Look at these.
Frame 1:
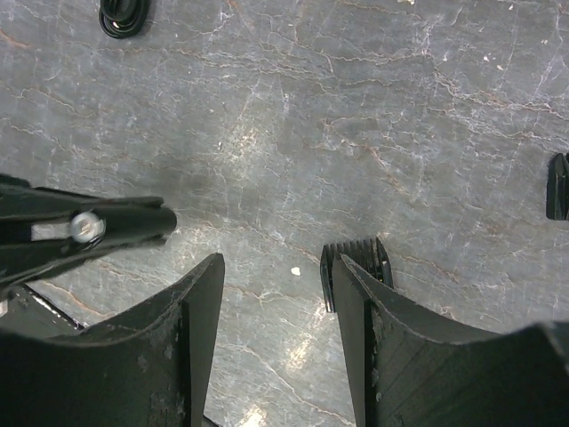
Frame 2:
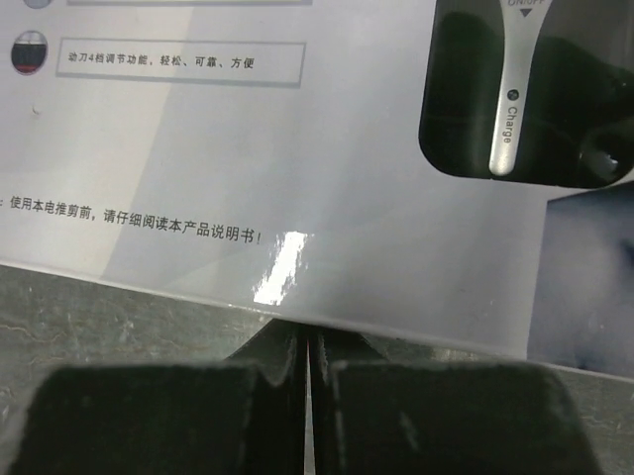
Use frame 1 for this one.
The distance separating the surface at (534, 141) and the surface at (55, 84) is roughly 36 centimetres.
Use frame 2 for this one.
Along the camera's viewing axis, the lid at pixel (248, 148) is 10 centimetres out.
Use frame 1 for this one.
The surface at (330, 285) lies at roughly 25 centimetres from the camera.
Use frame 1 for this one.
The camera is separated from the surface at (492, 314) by 24 centimetres.
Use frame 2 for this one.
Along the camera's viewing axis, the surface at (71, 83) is 11 centimetres out.
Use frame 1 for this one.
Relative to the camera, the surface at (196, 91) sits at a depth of 26 centimetres.
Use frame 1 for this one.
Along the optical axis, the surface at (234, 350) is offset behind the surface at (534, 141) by 5 centimetres.
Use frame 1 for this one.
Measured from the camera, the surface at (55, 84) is 28 centimetres away.
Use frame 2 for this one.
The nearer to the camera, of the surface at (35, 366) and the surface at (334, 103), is the surface at (334, 103).
